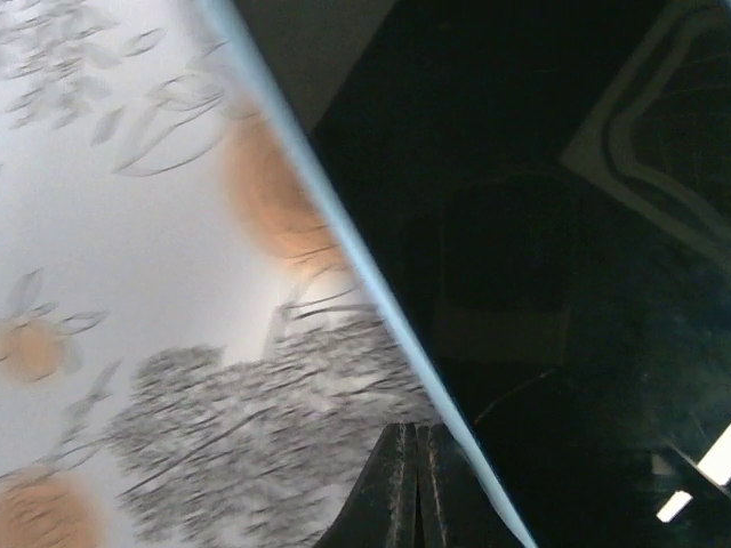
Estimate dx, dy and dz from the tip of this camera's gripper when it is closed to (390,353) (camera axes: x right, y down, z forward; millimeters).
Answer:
(-5, -18, 3)

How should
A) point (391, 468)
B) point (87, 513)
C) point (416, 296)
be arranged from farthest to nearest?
point (87, 513), point (416, 296), point (391, 468)

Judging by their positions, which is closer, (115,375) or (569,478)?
(569,478)

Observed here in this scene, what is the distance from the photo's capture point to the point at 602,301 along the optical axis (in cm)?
8.6

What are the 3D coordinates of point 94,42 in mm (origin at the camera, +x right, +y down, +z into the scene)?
(-57, -49, 109)

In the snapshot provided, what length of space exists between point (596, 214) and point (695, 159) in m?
0.019

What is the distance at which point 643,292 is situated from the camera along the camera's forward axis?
0.276ft

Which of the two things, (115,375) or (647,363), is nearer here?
(647,363)

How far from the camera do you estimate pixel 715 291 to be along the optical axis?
81mm

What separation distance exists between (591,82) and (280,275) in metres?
0.069

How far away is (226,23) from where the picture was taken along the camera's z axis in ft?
0.335

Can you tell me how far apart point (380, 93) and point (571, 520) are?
0.288 ft

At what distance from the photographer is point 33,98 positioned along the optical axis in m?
0.112

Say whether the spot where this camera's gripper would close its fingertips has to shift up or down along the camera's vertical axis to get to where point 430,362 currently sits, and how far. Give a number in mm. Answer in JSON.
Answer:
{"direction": "up", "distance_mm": 17}

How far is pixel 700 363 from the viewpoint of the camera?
0.082 metres

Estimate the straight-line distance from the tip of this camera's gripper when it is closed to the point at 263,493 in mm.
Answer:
35

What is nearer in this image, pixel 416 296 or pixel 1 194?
pixel 416 296

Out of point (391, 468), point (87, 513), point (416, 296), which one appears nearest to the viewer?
point (391, 468)

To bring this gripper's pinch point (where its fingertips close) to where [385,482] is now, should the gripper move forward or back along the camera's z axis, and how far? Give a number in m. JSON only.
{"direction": "back", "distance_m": 0.027}

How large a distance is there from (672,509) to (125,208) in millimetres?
123

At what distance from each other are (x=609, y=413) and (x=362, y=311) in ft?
0.164

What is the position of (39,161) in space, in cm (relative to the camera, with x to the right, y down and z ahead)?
(-7.0, -2.4, 11.3)

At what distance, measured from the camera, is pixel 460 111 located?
3.52 inches

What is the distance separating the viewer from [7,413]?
0.117 m

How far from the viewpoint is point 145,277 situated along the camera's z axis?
109mm

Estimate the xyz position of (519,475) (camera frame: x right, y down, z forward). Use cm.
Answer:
(2.9, 3.8, 9.1)
